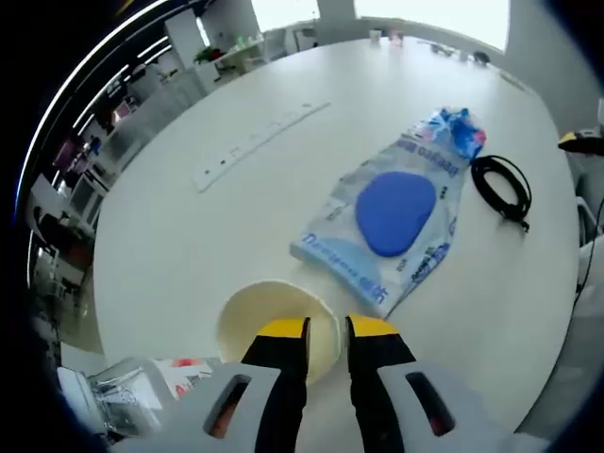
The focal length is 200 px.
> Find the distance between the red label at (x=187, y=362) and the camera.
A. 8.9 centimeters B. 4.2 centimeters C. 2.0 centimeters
A. 8.9 centimeters
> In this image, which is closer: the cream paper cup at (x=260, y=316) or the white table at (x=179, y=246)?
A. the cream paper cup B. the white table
A. the cream paper cup
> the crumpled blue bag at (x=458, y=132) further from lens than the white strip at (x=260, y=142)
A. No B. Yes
A. No
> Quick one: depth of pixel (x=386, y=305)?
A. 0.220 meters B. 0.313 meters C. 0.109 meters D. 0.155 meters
D. 0.155 meters
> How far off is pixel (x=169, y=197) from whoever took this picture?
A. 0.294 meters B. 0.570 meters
A. 0.294 meters
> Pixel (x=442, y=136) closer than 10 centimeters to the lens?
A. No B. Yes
A. No
